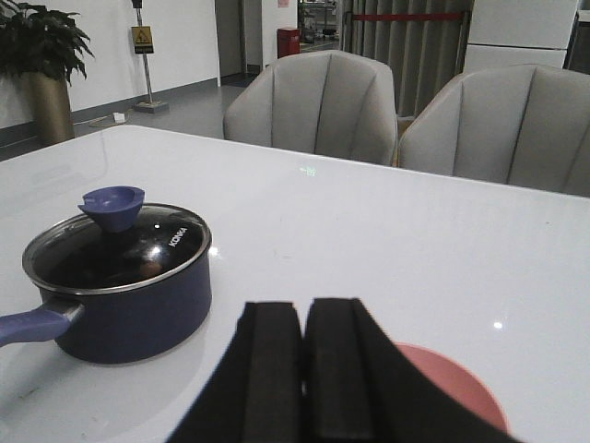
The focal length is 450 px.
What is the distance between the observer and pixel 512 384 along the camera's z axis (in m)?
0.408

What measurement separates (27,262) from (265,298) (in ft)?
0.777

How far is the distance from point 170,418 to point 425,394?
13.79 inches

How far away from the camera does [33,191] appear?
0.793 meters

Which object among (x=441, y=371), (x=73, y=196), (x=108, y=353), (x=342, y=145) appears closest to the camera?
(x=441, y=371)

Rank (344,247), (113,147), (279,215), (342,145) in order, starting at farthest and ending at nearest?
1. (342,145)
2. (113,147)
3. (279,215)
4. (344,247)

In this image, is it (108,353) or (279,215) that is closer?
(108,353)

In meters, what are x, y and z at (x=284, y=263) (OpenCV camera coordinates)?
(-0.010, 0.067, 0.583)

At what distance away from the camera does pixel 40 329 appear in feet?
1.153

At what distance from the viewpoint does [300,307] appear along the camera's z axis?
50.0 centimetres

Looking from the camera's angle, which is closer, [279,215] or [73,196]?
[279,215]

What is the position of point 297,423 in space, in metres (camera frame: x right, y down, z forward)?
(0.001, 0.034, 0.073)

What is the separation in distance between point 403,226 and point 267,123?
2.318 feet

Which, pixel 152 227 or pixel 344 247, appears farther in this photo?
pixel 344 247

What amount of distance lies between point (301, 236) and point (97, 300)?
1.055 feet

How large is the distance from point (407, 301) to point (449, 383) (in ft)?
0.503

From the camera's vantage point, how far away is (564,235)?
0.653 metres

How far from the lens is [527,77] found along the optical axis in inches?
41.62

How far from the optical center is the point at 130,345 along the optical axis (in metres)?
0.413

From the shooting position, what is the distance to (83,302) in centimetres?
38.3

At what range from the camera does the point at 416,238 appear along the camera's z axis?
25.35 inches

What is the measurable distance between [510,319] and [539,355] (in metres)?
0.053

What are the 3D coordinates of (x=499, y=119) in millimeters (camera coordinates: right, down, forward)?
(483, -214, 1069)
